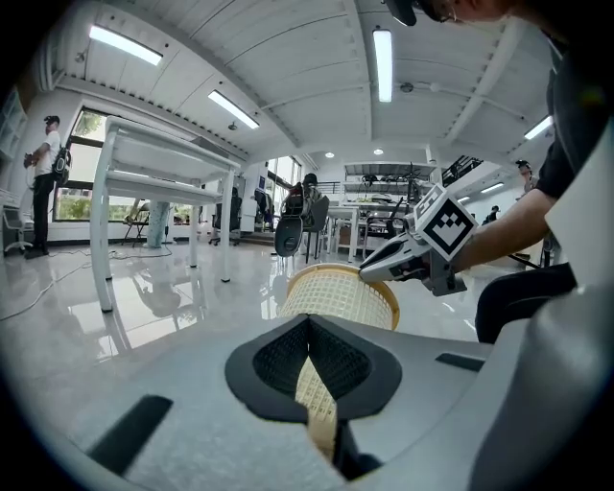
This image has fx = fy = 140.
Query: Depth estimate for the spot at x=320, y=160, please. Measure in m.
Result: 5.89 metres
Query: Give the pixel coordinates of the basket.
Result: x=336, y=292
